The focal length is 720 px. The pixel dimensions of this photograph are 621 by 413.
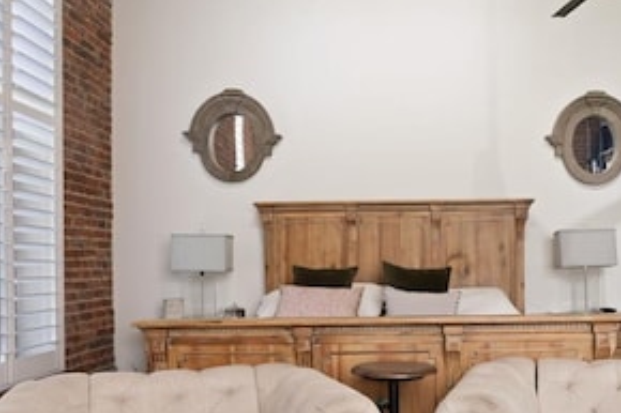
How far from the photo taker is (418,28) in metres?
5.62

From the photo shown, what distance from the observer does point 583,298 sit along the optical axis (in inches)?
206

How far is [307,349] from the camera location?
3.57 m

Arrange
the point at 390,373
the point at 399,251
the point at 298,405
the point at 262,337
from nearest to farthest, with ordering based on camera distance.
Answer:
the point at 298,405 → the point at 390,373 → the point at 262,337 → the point at 399,251

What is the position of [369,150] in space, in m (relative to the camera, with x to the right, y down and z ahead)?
(0.47, -0.42, 5.59)

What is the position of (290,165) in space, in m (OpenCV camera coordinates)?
(-0.14, -0.30, 5.65)

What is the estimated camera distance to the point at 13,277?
429 centimetres

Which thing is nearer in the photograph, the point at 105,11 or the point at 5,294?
the point at 5,294

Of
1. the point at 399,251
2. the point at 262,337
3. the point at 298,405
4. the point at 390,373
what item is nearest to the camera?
the point at 298,405

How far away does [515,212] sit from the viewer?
5.22 metres

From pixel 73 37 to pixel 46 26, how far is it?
416mm

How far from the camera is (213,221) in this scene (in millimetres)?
5679

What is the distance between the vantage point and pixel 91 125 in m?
5.50

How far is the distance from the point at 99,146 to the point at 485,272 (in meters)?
3.02

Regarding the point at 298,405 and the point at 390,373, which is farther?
the point at 390,373

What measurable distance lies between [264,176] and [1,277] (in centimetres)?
212

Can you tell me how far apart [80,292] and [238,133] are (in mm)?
1649

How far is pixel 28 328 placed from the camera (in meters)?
4.42

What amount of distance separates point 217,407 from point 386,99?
3497mm

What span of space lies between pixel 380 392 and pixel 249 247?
2.35 metres

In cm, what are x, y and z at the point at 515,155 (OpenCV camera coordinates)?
(159, -39, 546)

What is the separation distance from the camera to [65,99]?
5.13 meters
